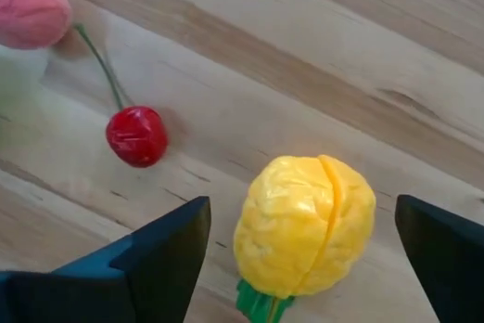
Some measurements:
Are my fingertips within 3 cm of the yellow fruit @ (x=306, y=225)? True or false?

True

